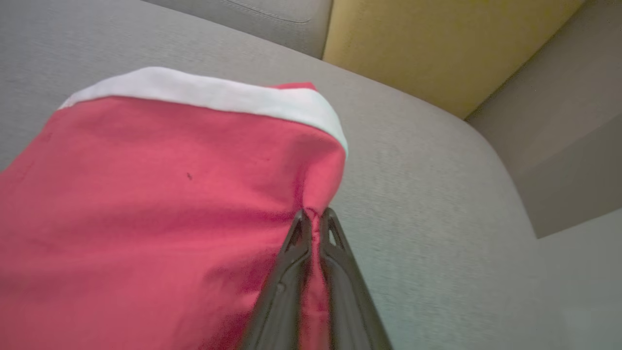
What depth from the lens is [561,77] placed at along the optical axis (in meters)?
0.30

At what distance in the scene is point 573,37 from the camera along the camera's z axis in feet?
0.96

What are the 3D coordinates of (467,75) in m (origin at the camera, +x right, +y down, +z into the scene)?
(0.255, -0.163, 0.391)

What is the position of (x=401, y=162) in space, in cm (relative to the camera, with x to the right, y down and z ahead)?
(10.4, -1.5, 28.2)

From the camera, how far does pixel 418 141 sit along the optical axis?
28.3 cm

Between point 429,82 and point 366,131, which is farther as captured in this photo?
point 429,82

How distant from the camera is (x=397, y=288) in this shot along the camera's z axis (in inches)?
7.74

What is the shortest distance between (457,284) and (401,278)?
63 millimetres

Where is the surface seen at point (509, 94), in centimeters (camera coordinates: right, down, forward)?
(31.1, -12.8, 37.4)

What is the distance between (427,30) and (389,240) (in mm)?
311

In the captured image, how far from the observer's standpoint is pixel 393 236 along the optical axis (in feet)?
0.73

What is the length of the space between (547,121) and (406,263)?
294mm

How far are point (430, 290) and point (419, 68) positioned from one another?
0.34 m

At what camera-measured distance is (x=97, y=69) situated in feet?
0.68

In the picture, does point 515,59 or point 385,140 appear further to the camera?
point 515,59

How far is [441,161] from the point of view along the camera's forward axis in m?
0.27

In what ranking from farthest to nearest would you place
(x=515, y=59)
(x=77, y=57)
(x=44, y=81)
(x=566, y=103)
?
(x=515, y=59)
(x=566, y=103)
(x=77, y=57)
(x=44, y=81)

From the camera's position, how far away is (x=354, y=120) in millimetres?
295

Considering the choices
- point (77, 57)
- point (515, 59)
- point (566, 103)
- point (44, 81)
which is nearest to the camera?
point (44, 81)

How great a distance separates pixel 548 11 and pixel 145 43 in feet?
1.67

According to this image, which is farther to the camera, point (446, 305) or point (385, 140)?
point (385, 140)

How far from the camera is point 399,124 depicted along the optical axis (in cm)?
29.2

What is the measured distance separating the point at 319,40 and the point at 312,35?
0.061 feet
